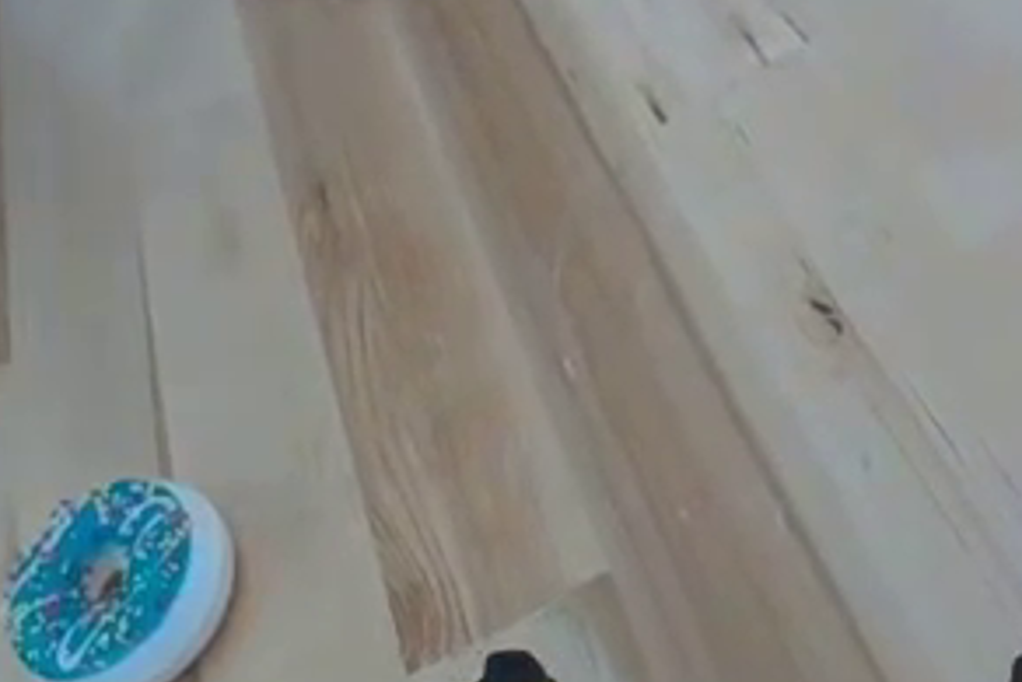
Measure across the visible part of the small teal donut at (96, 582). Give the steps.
Real size ≈ 4.5 cm
Edge pixels: (29, 670), (170, 487)
Size in pixels = √((170 - 29)² + (670 - 487)²) = 231 px
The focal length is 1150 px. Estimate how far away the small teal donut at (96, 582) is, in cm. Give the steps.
Distance from the camera = focal length · real size / size in pixels = 1150 · 4.5 / 231 = 22.4 cm
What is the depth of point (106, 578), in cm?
22.8
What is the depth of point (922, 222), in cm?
22.2
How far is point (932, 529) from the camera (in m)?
0.193
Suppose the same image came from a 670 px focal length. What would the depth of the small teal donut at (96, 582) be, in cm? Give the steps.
Distance from the camera = focal length · real size / size in pixels = 670 · 4.5 / 231 = 13.1 cm
